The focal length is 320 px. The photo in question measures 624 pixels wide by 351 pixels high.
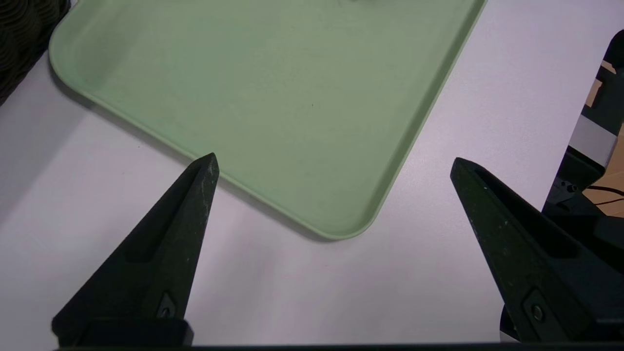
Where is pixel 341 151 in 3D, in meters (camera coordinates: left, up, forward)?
(-0.025, 0.021, 0.257)

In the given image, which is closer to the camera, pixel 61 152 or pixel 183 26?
pixel 61 152

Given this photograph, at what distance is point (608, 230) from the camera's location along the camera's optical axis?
11.51 inches

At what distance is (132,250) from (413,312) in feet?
0.768

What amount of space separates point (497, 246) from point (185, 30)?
10.18 inches

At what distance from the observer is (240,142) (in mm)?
244

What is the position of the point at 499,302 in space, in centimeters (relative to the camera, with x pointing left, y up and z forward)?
(-16.0, -10.6, 26.6)

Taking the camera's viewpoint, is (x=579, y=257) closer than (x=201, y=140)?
Yes

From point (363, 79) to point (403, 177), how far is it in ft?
0.296

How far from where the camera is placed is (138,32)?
24.2 centimetres

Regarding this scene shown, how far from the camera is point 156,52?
0.242 meters

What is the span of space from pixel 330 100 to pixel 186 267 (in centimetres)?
20.0

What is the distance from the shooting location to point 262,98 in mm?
252

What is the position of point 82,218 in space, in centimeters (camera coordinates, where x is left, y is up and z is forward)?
(16.3, -2.9, 22.2)

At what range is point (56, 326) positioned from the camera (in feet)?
0.198

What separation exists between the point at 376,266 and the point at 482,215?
16.3cm

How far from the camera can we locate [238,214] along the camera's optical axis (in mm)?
240

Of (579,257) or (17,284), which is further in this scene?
(17,284)

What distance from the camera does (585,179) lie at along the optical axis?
412 millimetres

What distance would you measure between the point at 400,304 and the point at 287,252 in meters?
0.101

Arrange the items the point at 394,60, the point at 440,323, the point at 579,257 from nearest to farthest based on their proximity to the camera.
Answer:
the point at 579,257 → the point at 440,323 → the point at 394,60

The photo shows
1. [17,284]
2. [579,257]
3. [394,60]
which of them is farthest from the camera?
[394,60]

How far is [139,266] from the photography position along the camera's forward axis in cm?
7.2
